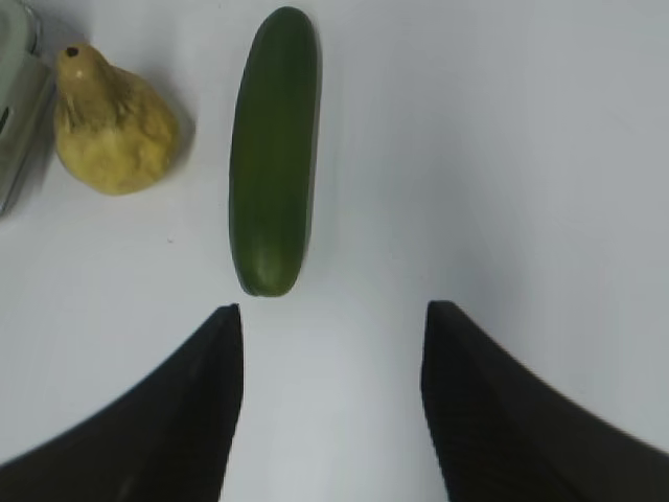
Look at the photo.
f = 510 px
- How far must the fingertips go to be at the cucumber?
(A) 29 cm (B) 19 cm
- (B)
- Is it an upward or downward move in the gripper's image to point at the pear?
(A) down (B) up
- (B)
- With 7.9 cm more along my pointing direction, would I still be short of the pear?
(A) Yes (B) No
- (A)
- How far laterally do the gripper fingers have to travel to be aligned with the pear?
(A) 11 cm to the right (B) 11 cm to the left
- (B)
